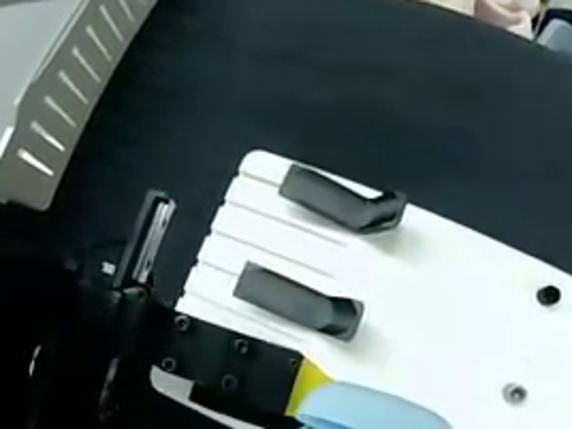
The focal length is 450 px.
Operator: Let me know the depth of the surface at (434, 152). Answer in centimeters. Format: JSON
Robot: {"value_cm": 27.7}
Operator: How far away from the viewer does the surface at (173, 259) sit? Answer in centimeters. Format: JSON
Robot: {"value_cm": 27.9}
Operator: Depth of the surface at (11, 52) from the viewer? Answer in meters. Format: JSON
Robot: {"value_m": 0.384}
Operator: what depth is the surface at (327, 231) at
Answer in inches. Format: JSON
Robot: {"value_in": 10.3}
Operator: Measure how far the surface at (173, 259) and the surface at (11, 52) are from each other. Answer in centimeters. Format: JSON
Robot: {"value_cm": 31.3}
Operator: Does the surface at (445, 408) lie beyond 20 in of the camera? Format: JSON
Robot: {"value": false}
